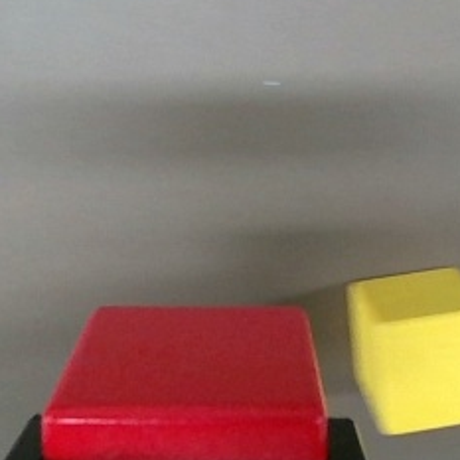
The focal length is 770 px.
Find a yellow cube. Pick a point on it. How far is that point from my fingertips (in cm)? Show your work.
Where the fingertips would meet: at (191, 457), depth ~ 16.4 cm
Yellow cube: at (427, 328), depth ~ 29.5 cm
Forward = object depth - fingertip depth = 29.5 - 16.4 = 13.1 cm
Right of the fingertips ~ 8.3 cm
Down from the fingertips ~ 0.0 cm
Distance = sqrt(forward**2 + right**2 + down**2) = sqrt(13.1**2 + 8.3**2 + 0.0**2) = 15.5 cm
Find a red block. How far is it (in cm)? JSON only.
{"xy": [186, 451], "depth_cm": 12.8}
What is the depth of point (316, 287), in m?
0.34
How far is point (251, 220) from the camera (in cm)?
33.2
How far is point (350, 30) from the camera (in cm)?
31.6
